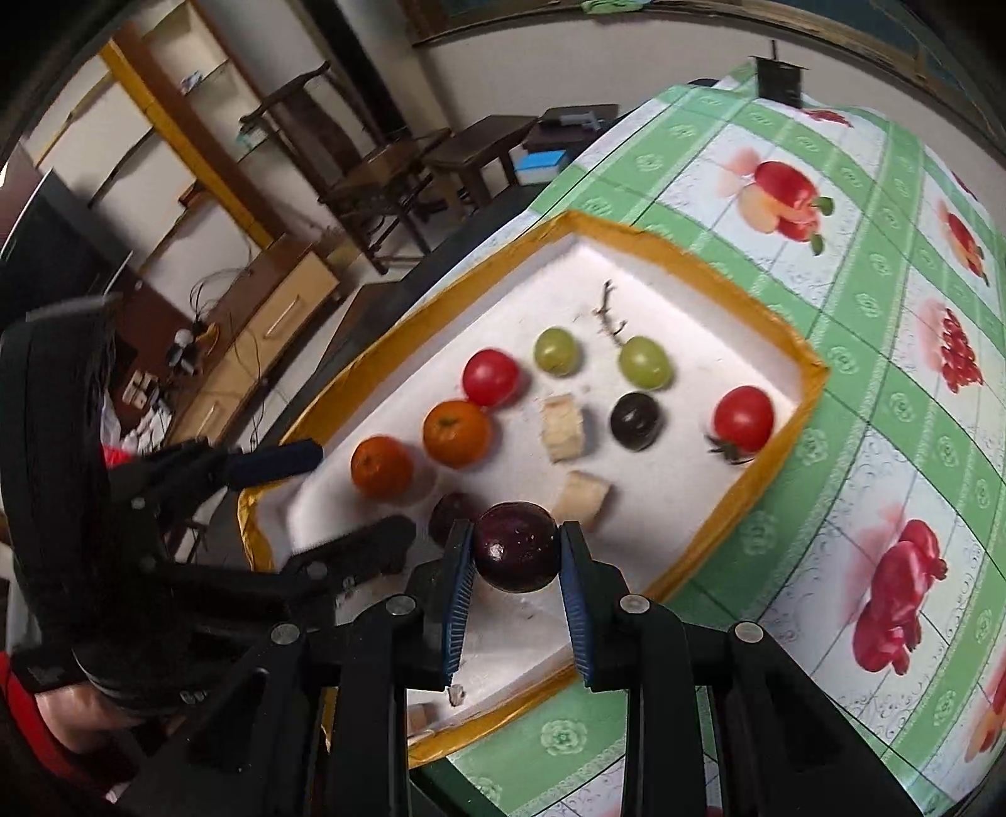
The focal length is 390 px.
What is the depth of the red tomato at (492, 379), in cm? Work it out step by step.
Actual span ≈ 3.0 cm
Edges: (464, 368), (516, 389)
Span in the image = √((516 − 464)² + (389 − 368)²) = 56 px
Distance = focal length × actual span ÷ span in the image = 390 × 3.0 ÷ 56 = 20.9 cm
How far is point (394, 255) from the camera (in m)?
1.58
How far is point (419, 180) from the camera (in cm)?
114.8
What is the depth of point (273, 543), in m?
0.21
